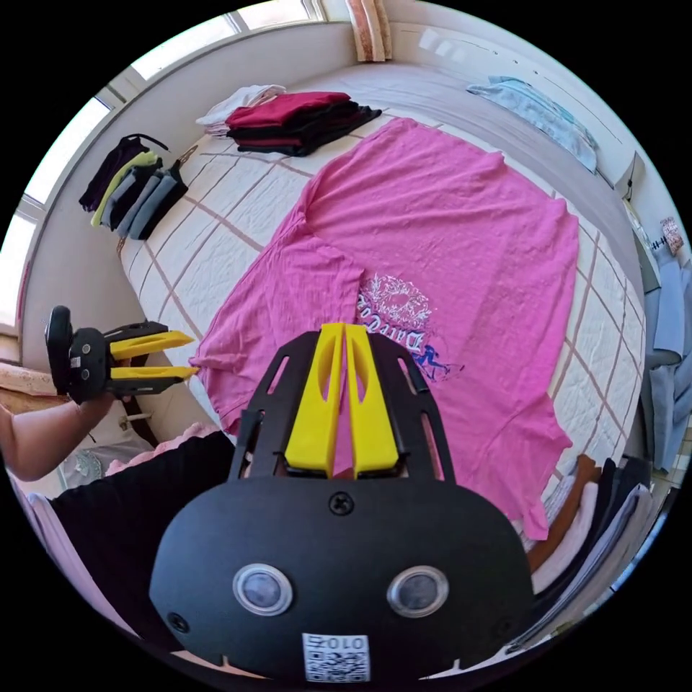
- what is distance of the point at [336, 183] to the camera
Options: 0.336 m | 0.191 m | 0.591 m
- 0.336 m
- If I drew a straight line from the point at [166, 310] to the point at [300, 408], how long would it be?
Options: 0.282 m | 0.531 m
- 0.531 m
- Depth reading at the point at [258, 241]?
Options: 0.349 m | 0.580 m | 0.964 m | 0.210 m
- 0.349 m
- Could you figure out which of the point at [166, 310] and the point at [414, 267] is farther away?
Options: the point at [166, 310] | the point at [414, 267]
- the point at [166, 310]
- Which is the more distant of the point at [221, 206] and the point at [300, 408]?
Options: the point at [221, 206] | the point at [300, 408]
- the point at [221, 206]
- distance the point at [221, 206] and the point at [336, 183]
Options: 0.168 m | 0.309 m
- 0.309 m
